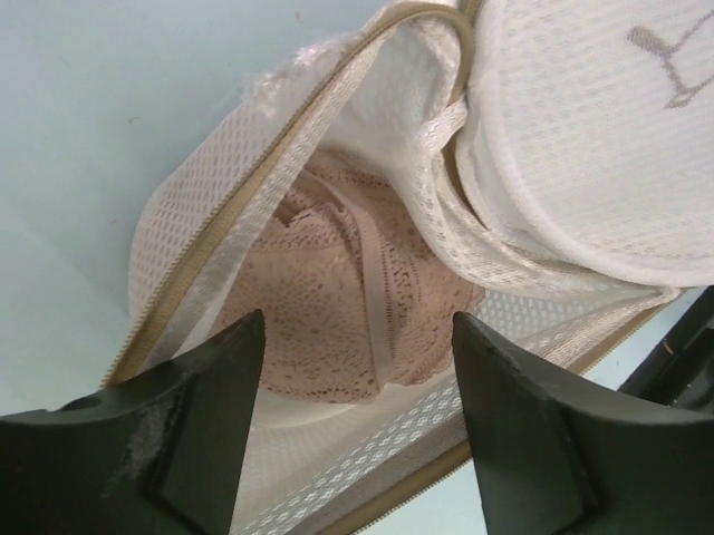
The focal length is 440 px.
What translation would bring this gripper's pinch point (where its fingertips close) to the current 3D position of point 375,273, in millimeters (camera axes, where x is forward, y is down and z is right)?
(11, -17, 7)

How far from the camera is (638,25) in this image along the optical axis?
0.126 m

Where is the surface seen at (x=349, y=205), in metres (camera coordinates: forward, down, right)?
(0.160, -0.024, -0.004)

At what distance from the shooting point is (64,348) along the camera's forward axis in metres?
0.226

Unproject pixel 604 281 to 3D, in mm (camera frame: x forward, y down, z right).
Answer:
(155, 4, 87)

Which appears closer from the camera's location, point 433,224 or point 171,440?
point 171,440

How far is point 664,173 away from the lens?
5.44 inches

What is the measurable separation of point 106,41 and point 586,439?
0.898ft

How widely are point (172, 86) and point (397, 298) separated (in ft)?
0.572

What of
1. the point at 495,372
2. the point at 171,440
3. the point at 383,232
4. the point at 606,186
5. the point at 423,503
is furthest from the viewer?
the point at 423,503

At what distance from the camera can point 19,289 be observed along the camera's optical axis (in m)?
0.220

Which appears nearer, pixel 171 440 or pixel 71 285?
pixel 171 440

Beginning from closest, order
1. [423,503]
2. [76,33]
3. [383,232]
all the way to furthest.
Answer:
1. [383,232]
2. [76,33]
3. [423,503]

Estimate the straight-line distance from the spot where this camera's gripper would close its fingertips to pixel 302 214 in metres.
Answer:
0.044

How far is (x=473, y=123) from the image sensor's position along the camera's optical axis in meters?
0.133

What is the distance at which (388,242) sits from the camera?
0.162 metres

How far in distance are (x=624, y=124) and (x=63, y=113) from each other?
0.253 meters

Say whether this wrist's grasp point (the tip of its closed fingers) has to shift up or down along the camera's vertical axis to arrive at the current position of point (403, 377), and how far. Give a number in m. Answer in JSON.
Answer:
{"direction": "down", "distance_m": 0.025}

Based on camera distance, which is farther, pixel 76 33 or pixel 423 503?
pixel 423 503

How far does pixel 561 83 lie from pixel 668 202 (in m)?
0.054

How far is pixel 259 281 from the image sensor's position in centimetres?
16.0

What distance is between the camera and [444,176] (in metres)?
0.143

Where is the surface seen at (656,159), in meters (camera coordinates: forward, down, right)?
(0.137, -0.035, 0.094)

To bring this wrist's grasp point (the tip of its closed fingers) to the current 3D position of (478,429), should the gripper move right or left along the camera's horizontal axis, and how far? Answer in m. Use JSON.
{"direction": "right", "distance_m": 0.033}

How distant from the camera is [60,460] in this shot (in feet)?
0.165

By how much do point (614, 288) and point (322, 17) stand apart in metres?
0.213

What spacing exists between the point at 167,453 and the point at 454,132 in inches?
4.53
